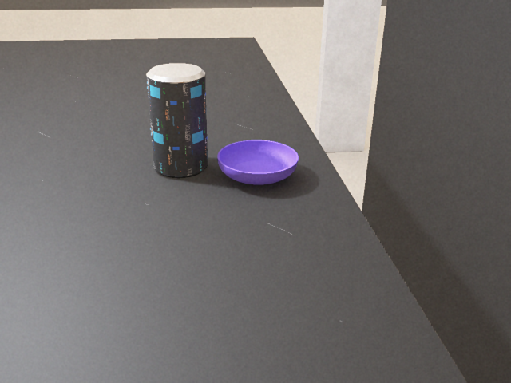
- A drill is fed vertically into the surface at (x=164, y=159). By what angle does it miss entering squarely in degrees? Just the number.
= 90
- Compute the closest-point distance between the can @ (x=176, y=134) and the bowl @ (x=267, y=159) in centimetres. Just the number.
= 1.6
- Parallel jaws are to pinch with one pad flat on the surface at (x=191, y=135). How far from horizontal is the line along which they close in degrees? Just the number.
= 0
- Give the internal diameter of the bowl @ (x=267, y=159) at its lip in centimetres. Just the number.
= 9.1
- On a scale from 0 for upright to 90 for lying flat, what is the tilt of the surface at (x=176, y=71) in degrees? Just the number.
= 90
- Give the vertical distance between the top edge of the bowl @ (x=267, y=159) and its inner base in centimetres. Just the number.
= 2.1
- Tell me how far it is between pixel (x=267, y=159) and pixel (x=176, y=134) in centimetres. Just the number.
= 12.5
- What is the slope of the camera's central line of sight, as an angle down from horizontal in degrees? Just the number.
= 28
